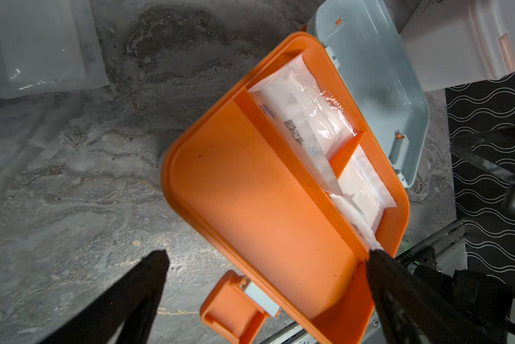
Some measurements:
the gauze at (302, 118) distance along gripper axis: 8.2 centimeters
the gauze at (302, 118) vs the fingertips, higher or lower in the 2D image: higher
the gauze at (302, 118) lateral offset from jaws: 2.4 centimeters to the right
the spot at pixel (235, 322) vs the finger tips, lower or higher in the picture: lower
